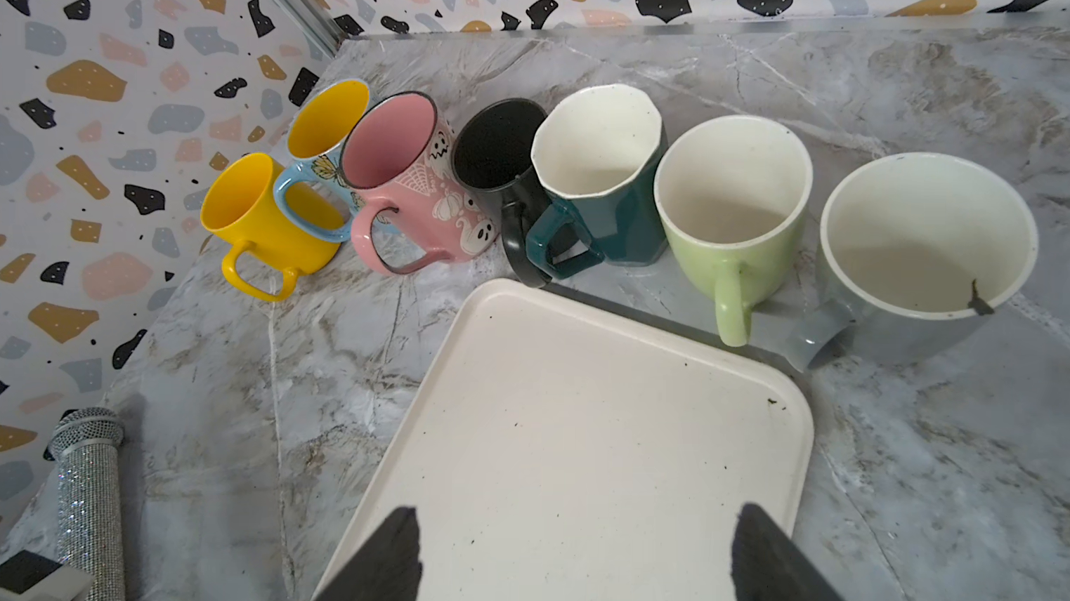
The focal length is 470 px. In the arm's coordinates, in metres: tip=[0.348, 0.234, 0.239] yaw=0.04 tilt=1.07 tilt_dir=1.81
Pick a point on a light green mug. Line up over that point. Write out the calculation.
Light green mug: pixel (734, 172)
Going straight down, the gripper lands at: (705, 561)
Error right in the image: about 0.057 m
Error up in the image: about 0.192 m
Image right, in the arm's axes = (cos(yaw), sin(yaw)) = (cos(0.04), sin(0.04)) = (0.999, 0.040)
Image up, in the arm's axes = (-sin(yaw), cos(yaw)) = (-0.040, 0.999)
Move = error right * image right + error up * image up = 0.057 * (0.999, 0.040) + 0.192 * (-0.040, 0.999) = (0.049, 0.194) m
New position = tip + move = (0.348, 0.234) + (0.049, 0.194) = (0.397, 0.428) m
Distance to move = sqrt(0.049^2 + 0.194^2) = 0.200 m
Already lined up (within 0.02 m)? 0.200 >= 0.02, so no
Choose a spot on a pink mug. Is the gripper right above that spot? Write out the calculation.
Pink mug: pixel (397, 146)
Going straight down, the gripper lands at: (705, 561)
Error right in the image: about -0.200 m
Error up in the image: about 0.283 m
Image right, in the arm's axes = (cos(yaw), sin(yaw)) = (cos(0.04), sin(0.04)) = (0.999, 0.040)
Image up, in the arm's axes = (-sin(yaw), cos(yaw)) = (-0.040, 0.999)
Move = error right * image right + error up * image up = -0.200 * (0.999, 0.040) + 0.283 * (-0.040, 0.999) = (-0.211, 0.275) m
New position = tip + move = (0.348, 0.234) + (-0.211, 0.275) = (0.137, 0.509) m
Distance to move = sqrt((-0.211)^2 + 0.275^2) = 0.347 m
Lined up (within 0.02 m)? 0.347 >= 0.02, so no
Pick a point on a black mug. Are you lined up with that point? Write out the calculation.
Black mug: pixel (490, 152)
Going straight down, the gripper lands at: (705, 561)
Error right in the image: about -0.121 m
Error up in the image: about 0.269 m
Image right, in the arm's axes = (cos(yaw), sin(yaw)) = (cos(0.04), sin(0.04)) = (0.999, 0.040)
Image up, in the arm's axes = (-sin(yaw), cos(yaw)) = (-0.040, 0.999)
Move = error right * image right + error up * image up = -0.121 * (0.999, 0.040) + 0.269 * (-0.040, 0.999) = (-0.132, 0.264) m
New position = tip + move = (0.348, 0.234) + (-0.132, 0.264) = (0.216, 0.498) m
Distance to move = sqrt((-0.132)^2 + 0.264^2) = 0.295 m
Lined up (within 0.02 m)? 0.295 >= 0.02, so no
